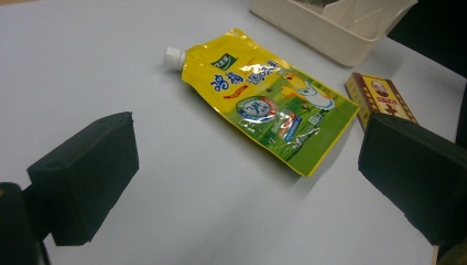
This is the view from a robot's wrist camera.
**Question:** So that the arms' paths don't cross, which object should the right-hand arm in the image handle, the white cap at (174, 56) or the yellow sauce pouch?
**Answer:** the yellow sauce pouch

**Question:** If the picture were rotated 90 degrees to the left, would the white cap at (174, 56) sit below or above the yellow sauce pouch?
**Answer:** below

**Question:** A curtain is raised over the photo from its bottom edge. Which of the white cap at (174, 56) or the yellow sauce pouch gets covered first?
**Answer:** the yellow sauce pouch

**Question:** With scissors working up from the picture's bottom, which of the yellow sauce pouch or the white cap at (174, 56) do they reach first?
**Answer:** the yellow sauce pouch

